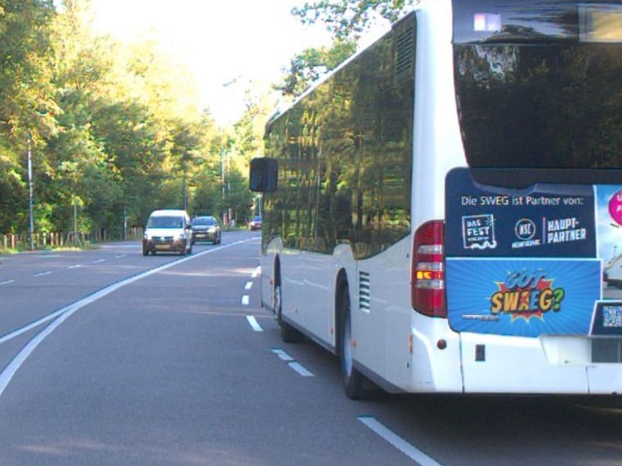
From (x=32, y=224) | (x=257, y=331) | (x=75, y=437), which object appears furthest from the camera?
(x=32, y=224)

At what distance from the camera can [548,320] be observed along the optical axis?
844 cm

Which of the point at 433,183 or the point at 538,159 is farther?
the point at 433,183

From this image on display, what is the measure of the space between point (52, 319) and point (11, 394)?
959 cm

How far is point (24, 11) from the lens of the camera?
64.1 m

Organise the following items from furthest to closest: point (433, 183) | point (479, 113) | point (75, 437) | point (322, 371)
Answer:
1. point (322, 371)
2. point (75, 437)
3. point (433, 183)
4. point (479, 113)

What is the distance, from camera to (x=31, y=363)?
15.4 metres

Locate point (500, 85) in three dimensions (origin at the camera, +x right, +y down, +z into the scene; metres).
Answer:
(1.10, -0.82, 8.44)

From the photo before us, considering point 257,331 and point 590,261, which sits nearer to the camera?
point 590,261

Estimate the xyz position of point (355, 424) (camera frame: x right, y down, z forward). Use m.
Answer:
(0.33, 1.39, 10.91)

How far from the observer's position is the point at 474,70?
8366 mm

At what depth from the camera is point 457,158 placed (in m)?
8.45

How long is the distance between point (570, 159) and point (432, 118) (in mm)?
956

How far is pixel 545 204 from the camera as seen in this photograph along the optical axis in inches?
330

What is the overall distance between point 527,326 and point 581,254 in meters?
0.51

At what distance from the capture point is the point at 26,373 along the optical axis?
14307 mm

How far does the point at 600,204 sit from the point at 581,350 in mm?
820

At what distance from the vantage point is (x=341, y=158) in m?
13.1

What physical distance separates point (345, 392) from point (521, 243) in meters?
4.79

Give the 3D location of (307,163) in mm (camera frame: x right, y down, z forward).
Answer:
(-39, -731, 15683)

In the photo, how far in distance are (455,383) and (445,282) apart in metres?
0.57

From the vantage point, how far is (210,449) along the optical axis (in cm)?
958

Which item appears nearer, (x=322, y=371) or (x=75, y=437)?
(x=75, y=437)
